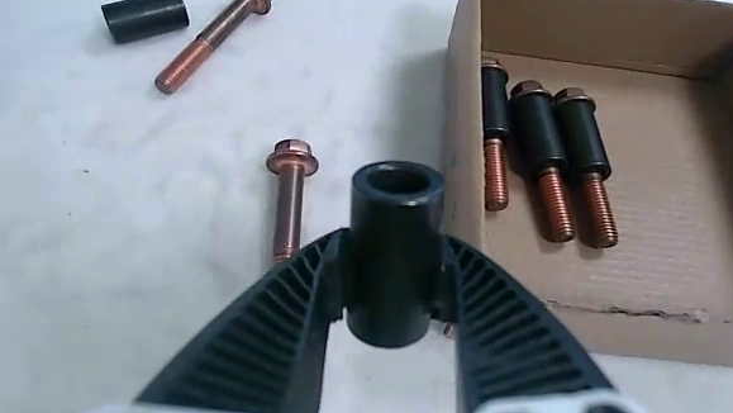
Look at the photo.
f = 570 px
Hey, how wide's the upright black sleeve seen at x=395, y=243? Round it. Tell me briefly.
Maybe 0.02 metres.
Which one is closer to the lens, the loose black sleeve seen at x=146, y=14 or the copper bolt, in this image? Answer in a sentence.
The copper bolt sits closer.
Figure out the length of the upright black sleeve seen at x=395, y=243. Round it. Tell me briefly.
Maybe 0.04 metres.
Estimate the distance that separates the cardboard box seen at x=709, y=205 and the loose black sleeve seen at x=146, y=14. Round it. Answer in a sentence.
The distance is about 0.30 metres.
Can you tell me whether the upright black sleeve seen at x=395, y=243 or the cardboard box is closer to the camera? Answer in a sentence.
That's the upright black sleeve.
